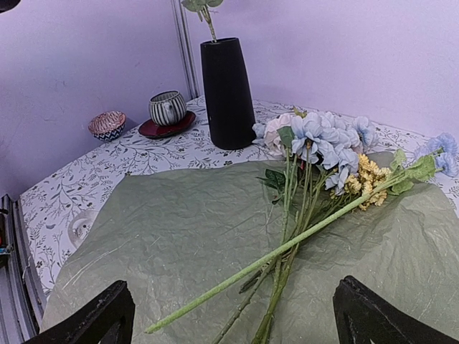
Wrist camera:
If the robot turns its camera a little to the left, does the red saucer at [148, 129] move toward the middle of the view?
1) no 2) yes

2

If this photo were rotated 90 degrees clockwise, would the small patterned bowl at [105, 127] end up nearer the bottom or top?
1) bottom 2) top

2

